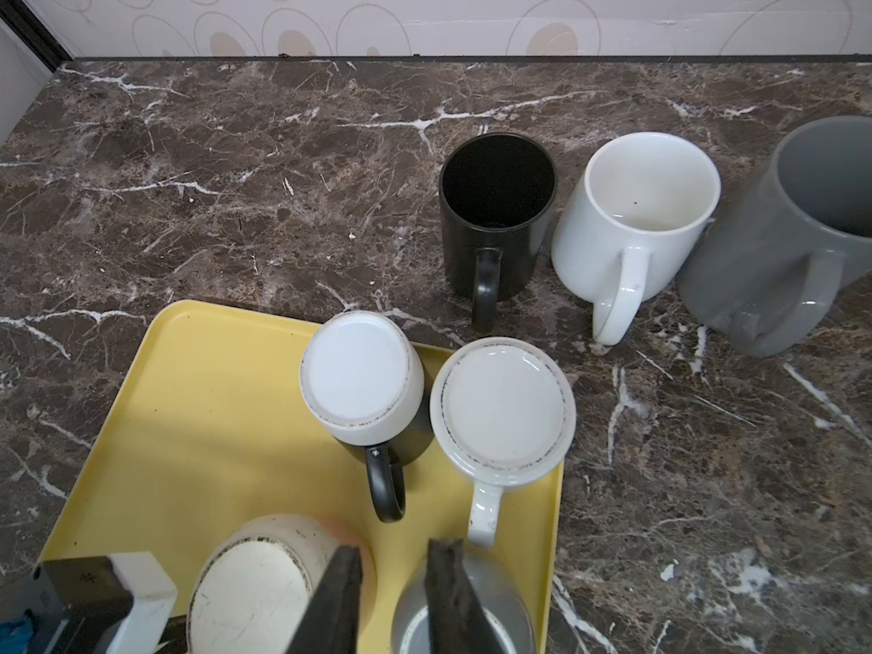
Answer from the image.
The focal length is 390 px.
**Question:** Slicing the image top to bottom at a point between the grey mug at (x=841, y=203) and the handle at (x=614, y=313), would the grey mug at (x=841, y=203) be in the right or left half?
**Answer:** right

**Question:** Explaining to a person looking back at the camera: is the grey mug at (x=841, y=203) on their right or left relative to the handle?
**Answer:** left

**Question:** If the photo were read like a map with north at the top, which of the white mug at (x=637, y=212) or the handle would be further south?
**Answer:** the handle

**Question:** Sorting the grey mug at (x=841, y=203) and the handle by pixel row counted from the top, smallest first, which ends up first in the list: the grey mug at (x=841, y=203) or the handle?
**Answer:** the grey mug

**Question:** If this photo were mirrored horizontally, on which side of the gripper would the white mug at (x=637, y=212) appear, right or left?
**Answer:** left

